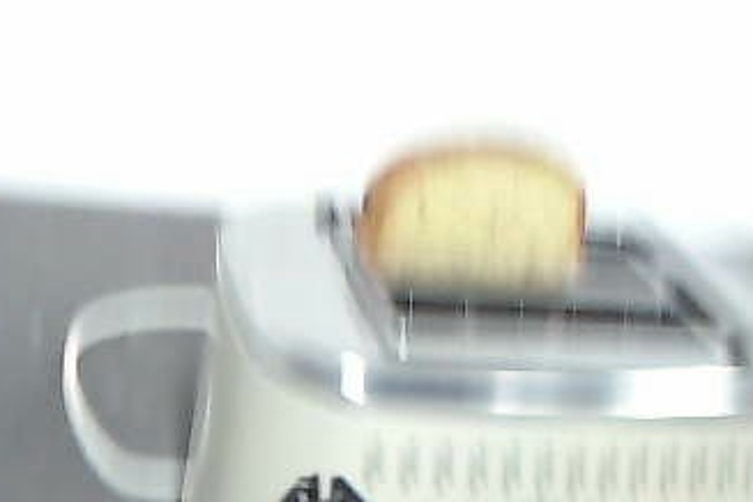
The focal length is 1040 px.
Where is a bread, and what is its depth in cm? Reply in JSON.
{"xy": [459, 219], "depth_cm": 45.7}
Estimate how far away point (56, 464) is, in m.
0.576
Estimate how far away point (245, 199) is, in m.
0.900
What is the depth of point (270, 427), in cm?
38.1
